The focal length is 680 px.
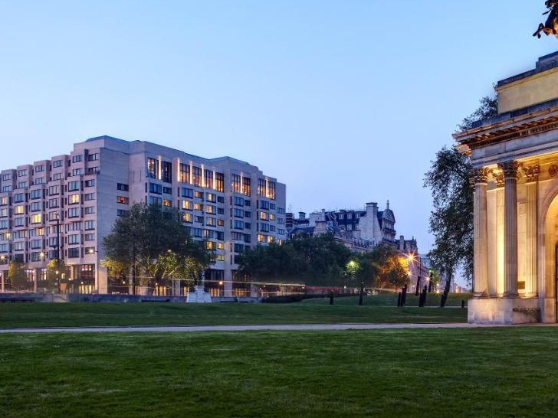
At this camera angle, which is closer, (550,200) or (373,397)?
(373,397)

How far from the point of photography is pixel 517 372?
575 inches

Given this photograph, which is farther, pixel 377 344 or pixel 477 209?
pixel 477 209

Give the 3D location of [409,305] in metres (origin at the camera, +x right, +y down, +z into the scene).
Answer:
(14.27, 10.49, 73.58)

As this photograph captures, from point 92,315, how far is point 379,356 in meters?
26.9

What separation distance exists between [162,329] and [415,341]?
38.8 ft

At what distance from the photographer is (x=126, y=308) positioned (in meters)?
48.6

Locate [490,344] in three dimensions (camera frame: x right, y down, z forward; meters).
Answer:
(6.34, 4.08, 19.98)

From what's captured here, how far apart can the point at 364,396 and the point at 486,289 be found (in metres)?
29.8

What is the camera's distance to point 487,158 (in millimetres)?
40372

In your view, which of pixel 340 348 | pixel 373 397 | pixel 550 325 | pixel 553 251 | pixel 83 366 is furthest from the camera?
pixel 553 251

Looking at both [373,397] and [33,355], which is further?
[33,355]

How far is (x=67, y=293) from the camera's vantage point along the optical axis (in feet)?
247

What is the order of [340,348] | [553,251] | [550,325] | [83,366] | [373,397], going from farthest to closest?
[553,251] → [550,325] → [340,348] → [83,366] → [373,397]

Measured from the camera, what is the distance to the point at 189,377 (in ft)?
45.3

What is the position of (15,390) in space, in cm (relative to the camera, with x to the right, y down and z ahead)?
(-460, 319, 1269)

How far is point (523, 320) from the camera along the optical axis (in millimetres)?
37226

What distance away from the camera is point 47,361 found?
1576 cm

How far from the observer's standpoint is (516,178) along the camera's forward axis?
3870 centimetres

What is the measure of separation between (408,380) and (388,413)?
2.75 metres

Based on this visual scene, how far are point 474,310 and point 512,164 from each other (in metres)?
8.82

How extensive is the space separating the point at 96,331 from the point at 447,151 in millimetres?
39037

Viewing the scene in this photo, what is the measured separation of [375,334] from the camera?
2378cm
